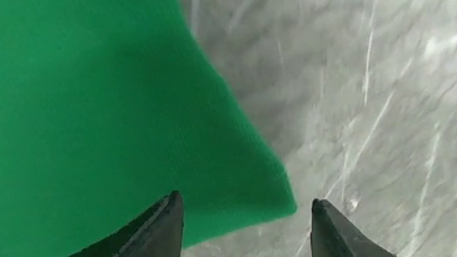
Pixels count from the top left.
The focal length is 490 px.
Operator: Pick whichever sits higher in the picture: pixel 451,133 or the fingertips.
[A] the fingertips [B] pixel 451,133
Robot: B
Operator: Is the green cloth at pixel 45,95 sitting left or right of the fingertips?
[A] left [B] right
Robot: A
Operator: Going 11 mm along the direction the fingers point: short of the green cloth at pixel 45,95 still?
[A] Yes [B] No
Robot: A
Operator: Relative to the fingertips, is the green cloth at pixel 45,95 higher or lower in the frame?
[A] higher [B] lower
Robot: A
